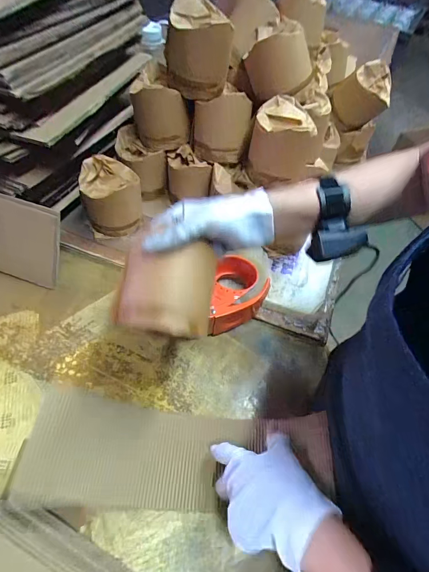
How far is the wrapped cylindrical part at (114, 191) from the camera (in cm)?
61.6
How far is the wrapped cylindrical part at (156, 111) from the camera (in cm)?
62.2
